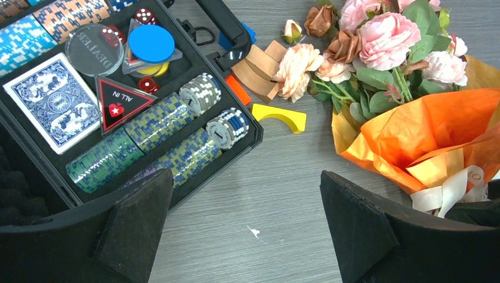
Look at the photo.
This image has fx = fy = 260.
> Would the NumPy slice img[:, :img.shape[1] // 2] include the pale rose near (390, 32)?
no
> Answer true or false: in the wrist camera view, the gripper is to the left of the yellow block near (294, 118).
true
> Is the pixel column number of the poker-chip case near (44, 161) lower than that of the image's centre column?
yes
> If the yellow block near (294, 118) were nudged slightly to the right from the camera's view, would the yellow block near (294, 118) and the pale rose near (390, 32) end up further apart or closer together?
closer together
